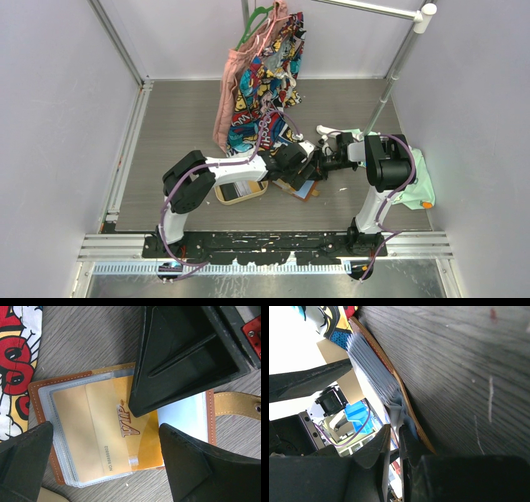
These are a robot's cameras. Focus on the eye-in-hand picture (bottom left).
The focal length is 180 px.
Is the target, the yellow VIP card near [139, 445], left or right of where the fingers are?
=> right
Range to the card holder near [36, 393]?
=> 14.9 centimetres
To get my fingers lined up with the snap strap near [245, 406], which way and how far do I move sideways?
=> right: 12.0 centimetres
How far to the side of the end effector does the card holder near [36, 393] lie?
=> left: 5.9 centimetres
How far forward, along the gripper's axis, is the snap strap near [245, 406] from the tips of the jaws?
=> 1.3 centimetres
